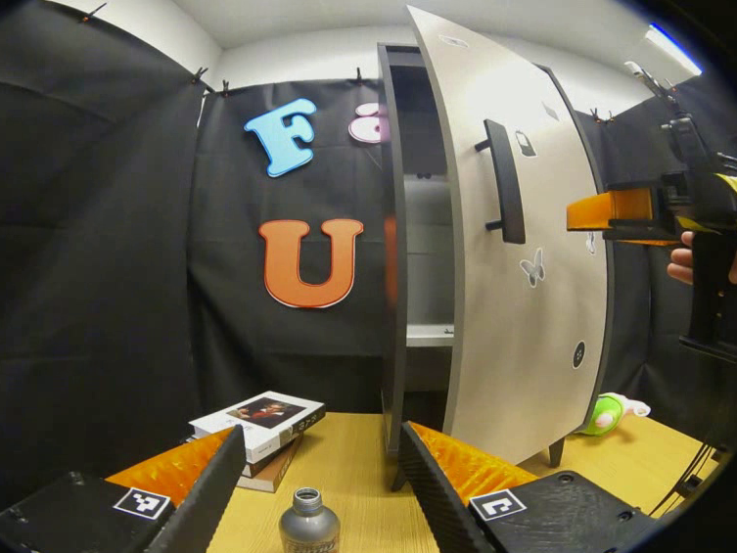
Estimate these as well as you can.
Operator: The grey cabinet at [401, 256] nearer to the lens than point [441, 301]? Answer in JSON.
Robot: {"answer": true}
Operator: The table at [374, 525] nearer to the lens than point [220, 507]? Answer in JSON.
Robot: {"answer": false}
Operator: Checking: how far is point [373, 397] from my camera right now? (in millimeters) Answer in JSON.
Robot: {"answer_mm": 827}
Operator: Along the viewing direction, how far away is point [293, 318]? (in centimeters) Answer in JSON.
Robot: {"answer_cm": 86}
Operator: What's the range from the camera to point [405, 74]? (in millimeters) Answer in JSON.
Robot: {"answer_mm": 502}
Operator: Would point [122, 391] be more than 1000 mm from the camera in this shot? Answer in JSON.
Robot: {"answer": false}
